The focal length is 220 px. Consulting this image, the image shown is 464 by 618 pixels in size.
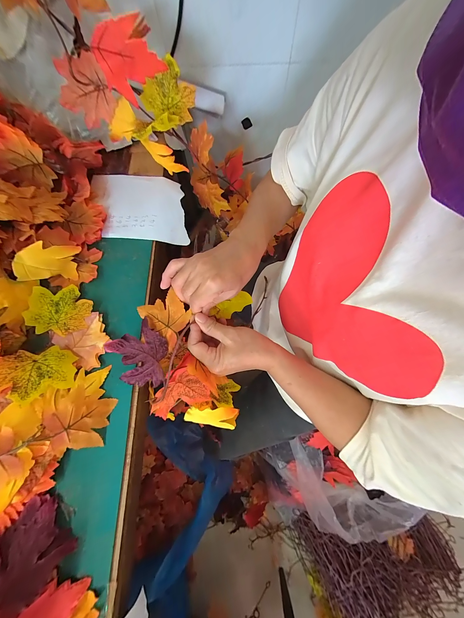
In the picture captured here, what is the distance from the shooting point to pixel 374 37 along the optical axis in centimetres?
19.0

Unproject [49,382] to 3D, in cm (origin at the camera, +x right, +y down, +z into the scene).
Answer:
(-24.3, 9.7, 28.9)

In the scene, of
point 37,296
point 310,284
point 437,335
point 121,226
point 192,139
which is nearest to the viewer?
point 437,335

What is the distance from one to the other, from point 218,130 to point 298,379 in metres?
0.605

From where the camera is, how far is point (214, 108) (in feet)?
1.596

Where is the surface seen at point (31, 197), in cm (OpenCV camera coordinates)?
(-30.5, -17.0, 33.2)

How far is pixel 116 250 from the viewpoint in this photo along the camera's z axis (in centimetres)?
38.4

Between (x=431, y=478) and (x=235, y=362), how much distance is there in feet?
0.696

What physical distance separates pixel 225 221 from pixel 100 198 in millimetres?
312

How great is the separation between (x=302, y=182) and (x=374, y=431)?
327mm

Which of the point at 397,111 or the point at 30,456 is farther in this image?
the point at 30,456

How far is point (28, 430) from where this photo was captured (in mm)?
273

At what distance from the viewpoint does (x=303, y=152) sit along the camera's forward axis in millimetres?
281

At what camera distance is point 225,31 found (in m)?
0.436

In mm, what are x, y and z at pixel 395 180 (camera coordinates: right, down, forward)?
(138, -109, 184)

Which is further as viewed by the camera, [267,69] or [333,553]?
[333,553]

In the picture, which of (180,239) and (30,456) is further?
(180,239)

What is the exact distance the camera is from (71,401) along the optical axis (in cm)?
28.7

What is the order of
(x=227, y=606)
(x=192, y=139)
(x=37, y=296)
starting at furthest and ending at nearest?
(x=227, y=606), (x=192, y=139), (x=37, y=296)

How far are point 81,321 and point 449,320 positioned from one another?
1.427 ft

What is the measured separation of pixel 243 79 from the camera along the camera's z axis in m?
0.466

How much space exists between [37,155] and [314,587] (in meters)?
1.476

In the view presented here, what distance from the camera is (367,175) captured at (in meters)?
0.200
